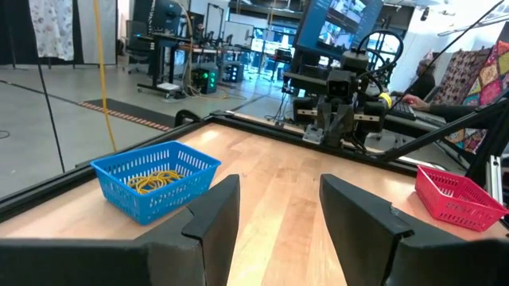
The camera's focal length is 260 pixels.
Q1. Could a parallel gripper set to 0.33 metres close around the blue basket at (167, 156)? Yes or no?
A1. yes

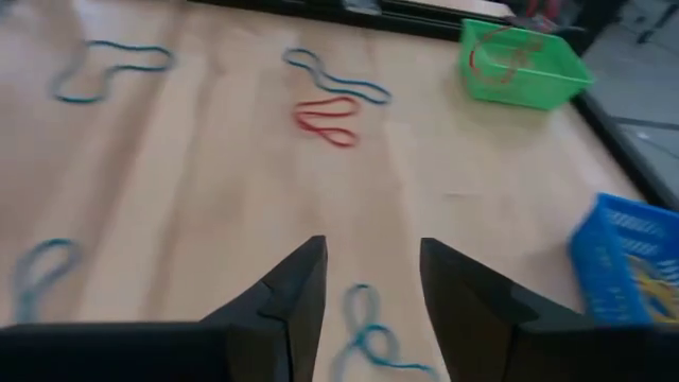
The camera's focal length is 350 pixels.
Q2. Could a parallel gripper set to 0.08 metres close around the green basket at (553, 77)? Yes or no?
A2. no

